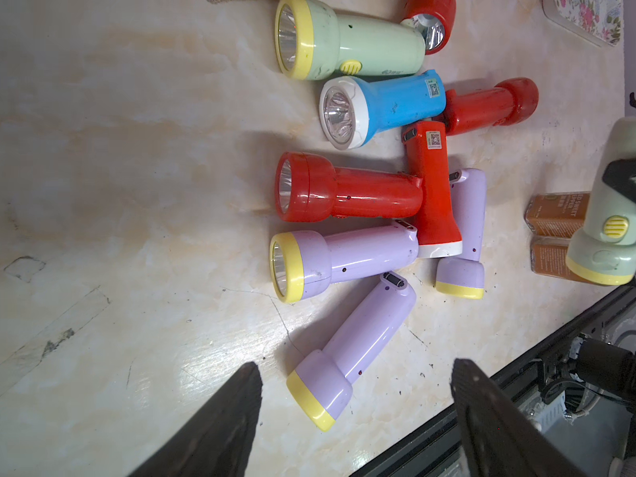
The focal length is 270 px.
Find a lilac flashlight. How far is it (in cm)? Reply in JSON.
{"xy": [460, 270], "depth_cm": 25.6}
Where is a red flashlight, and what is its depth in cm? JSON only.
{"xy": [503, 105], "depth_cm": 27.6}
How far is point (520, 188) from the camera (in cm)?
35.8
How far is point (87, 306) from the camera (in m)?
0.155
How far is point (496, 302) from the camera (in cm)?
34.3
